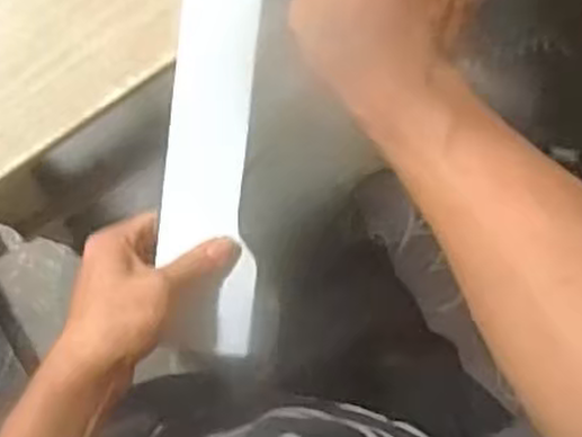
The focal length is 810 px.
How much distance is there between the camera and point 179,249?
0.496 m

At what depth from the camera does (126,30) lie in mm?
524

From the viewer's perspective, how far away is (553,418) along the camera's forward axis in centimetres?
36.7

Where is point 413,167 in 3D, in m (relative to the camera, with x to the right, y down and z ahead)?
(0.055, -0.023, 0.439)

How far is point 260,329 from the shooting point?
2.352 ft

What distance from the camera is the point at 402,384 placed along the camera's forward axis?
0.702 metres

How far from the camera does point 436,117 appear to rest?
445 mm

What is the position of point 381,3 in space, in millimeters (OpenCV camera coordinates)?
(40, -108, 462)

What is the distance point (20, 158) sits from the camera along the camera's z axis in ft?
1.656

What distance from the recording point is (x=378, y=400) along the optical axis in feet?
2.233

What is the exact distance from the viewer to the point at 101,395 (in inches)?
17.11

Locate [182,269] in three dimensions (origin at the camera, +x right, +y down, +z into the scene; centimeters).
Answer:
(-6.4, 3.0, 47.1)
